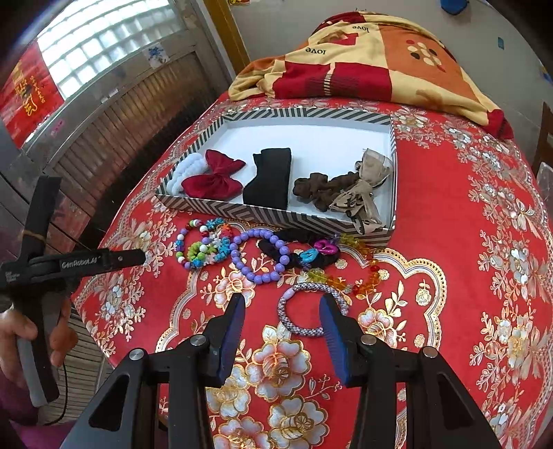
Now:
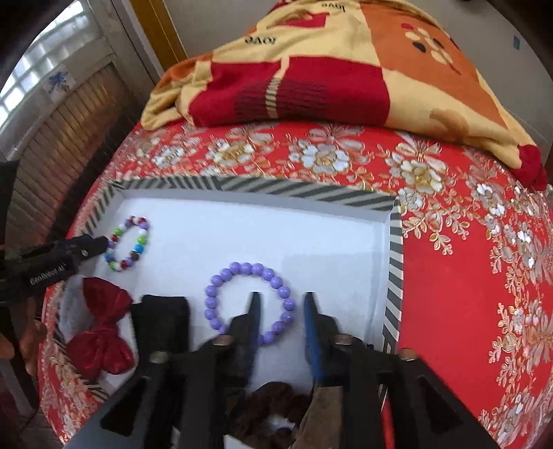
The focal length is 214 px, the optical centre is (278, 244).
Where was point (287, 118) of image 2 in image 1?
[335, 96]
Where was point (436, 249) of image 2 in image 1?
[418, 145]
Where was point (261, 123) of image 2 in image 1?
[320, 97]
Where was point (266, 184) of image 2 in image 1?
[330, 112]
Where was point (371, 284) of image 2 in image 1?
[383, 150]
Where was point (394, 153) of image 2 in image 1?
[396, 112]
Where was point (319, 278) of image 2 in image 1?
[358, 147]
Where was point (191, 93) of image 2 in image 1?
[273, 78]
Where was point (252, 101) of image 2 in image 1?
[316, 85]
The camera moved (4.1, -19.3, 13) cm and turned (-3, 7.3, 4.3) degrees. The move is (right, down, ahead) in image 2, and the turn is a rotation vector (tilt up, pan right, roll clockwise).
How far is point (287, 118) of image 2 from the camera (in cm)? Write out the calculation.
In image 1: (335, 96)
Lens distortion: too large to triangulate
Depth by eye: about 24.4 cm
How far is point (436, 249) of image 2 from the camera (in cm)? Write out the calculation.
In image 1: (418, 145)
Lens distortion: too large to triangulate
Depth by eye: about 14.9 cm
